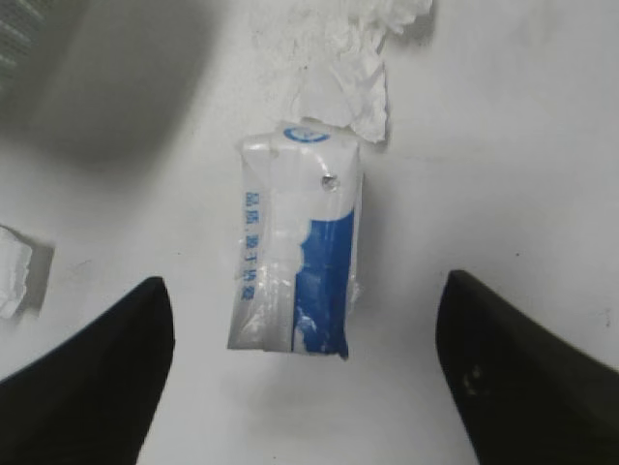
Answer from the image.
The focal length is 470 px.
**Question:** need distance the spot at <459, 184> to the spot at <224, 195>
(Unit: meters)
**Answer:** 0.117 m

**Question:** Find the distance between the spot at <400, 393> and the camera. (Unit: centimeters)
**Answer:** 24.1 cm

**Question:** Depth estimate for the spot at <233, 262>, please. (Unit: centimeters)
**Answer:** 24.4 cm

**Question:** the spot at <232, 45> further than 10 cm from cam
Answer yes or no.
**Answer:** Yes

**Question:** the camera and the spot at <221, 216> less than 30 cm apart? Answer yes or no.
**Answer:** Yes

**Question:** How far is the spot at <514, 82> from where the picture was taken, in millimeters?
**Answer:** 227 mm

